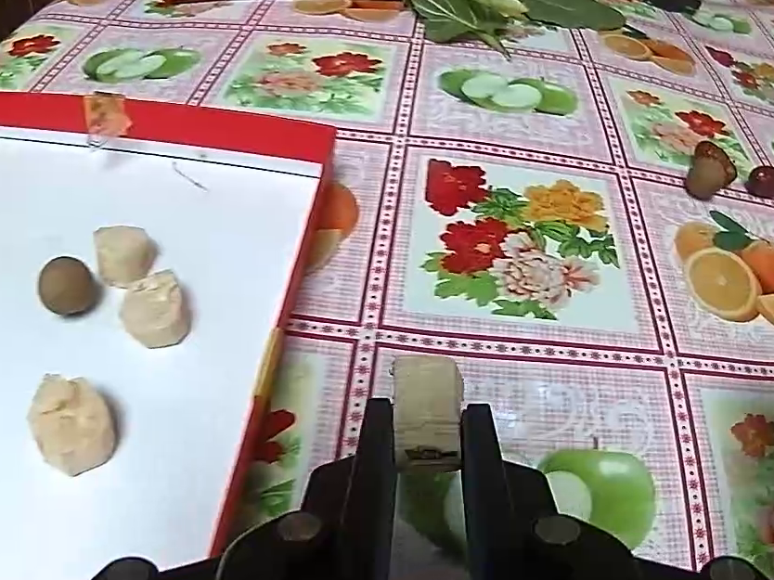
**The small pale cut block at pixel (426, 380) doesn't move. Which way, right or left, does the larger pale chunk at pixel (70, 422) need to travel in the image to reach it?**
right

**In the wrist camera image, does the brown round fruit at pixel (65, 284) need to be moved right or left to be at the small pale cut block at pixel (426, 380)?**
right

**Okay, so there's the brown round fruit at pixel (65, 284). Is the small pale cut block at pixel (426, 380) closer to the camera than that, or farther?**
closer

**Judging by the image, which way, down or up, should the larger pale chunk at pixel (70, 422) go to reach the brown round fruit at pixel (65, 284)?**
up

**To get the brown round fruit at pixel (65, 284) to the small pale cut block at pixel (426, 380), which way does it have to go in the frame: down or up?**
down

